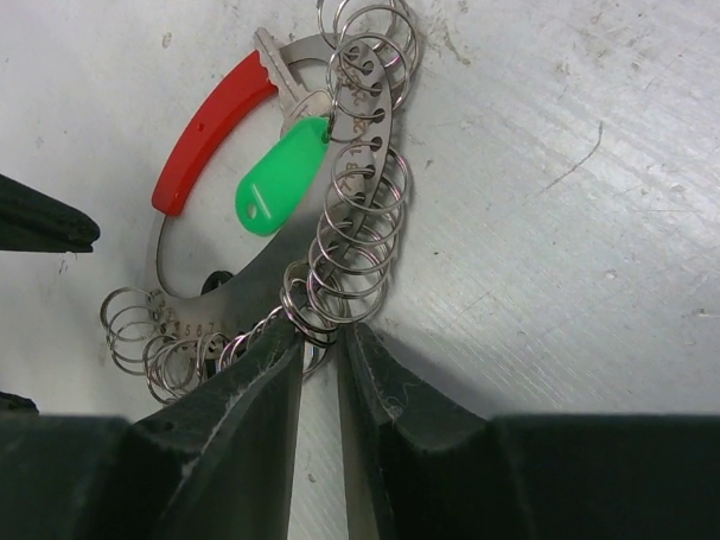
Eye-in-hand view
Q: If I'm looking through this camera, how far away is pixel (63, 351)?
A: Around 25.7 centimeters
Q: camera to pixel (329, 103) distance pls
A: Around 16.0 centimeters
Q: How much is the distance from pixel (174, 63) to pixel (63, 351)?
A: Around 15.6 centimeters
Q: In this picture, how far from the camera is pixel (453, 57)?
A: Around 14.1 centimeters
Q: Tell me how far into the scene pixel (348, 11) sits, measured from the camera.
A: Around 16.3 centimeters
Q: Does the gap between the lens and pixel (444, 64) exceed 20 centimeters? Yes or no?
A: No
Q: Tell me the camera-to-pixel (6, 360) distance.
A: Around 29.9 centimeters
